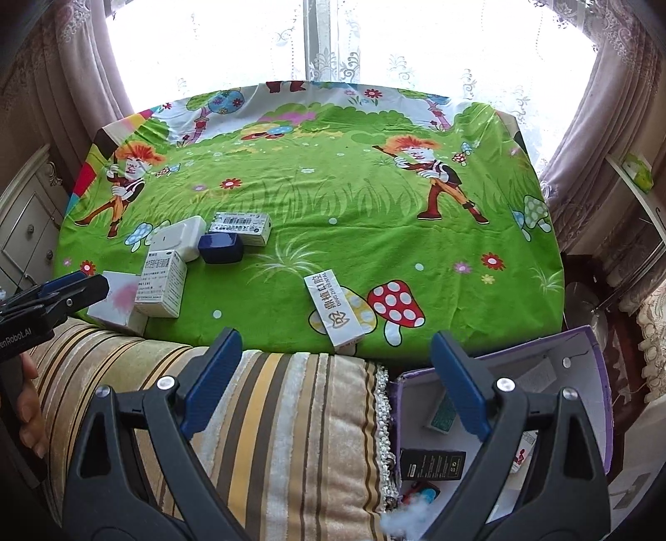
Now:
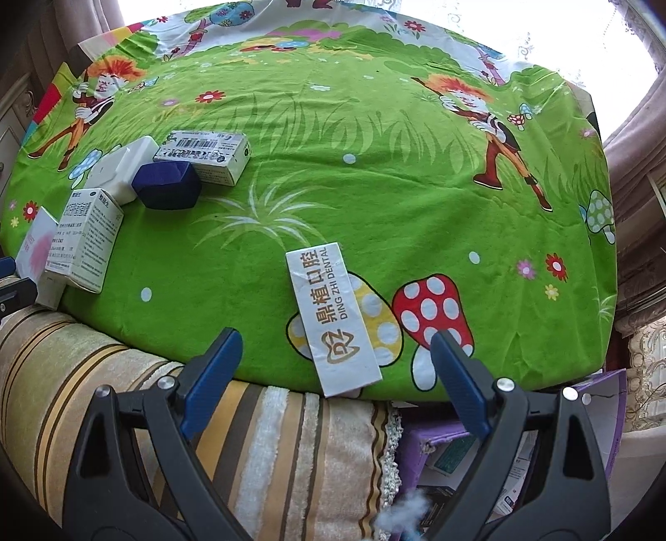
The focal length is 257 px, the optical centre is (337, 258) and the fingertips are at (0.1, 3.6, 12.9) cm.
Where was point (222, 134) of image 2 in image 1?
[252, 214]
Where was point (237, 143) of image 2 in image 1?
[265, 220]
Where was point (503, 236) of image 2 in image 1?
[442, 249]
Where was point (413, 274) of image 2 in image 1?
[378, 282]
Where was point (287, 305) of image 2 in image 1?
[307, 307]
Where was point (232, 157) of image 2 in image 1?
[263, 229]
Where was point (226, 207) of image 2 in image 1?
[262, 259]
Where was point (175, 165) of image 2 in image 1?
[227, 235]
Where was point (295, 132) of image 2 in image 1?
[296, 208]
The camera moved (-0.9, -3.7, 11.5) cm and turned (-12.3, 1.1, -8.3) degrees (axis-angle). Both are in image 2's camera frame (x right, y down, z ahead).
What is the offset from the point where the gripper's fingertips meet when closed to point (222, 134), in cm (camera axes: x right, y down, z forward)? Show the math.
In image 1: (252, 214)
Lens distortion: too large to triangulate
Estimated depth ≈ 16.0 cm
Right of the camera ≈ -8.4 cm
Down from the camera ≈ -9.2 cm
Offset = (right, down, depth) − fingertips = (-8.4, -9.2, 16.0) − (0.1, 3.6, 12.9) = (-8.5, -12.8, 3.1) cm
Between the fingers? no
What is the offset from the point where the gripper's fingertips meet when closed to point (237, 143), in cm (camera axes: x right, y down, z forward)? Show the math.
In image 1: (265, 220)
Lens distortion: too large to triangulate
Estimated depth ≈ 15.8 cm
Right of the camera ≈ -7.0 cm
Down from the camera ≈ -8.1 cm
Offset = (right, down, depth) − fingertips = (-7.0, -8.1, 15.8) − (0.1, 3.6, 12.9) = (-7.1, -11.7, 2.9) cm
Between the fingers? no
